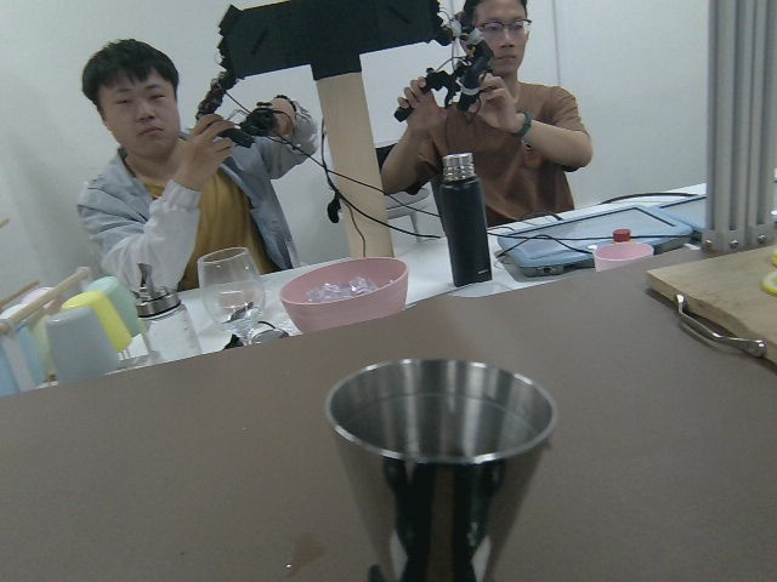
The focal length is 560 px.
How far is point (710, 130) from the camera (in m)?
0.60
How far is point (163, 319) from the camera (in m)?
0.68
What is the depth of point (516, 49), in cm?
155.0
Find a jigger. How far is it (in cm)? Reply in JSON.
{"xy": [435, 484], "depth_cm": 17.2}
